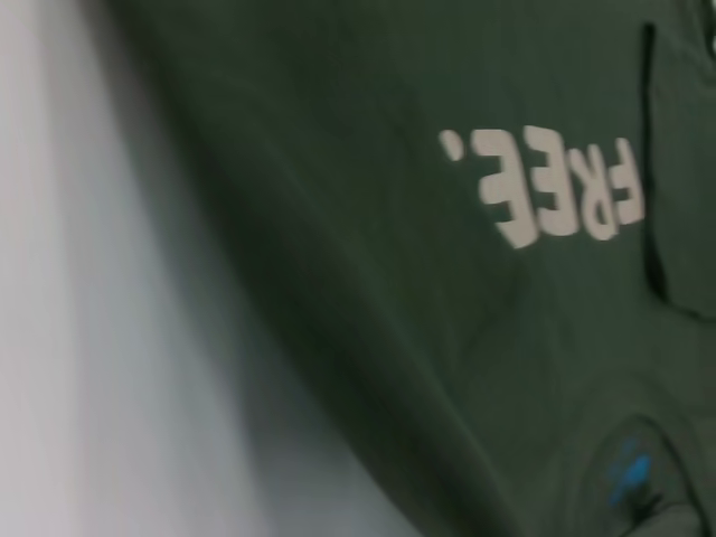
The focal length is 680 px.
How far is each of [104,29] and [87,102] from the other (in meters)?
0.02

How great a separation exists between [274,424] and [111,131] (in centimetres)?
9.5

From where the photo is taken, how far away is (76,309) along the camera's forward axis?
168 mm

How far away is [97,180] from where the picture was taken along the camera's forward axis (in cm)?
17.7

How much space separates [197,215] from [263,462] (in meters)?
0.07

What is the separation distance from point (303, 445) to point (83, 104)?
11.5 centimetres

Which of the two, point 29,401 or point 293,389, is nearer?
point 29,401

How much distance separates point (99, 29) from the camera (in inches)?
7.27

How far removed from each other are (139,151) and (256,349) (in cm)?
6.5

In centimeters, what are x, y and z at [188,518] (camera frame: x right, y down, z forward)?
(-4.2, 6.4, 17.9)

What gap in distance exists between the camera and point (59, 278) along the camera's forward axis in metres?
0.17

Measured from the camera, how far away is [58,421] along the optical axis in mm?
162

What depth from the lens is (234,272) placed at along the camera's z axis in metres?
0.20

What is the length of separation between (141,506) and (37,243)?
69 mm

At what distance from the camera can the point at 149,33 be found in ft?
0.62

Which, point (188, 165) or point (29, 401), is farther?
point (188, 165)

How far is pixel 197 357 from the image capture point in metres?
0.19

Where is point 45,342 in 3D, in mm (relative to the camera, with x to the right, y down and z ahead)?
(-72, 17, 162)

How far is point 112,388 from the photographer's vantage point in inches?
6.74

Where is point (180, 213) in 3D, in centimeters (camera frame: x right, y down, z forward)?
(-4.8, -1.7, 19.2)

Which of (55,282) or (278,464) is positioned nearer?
(55,282)
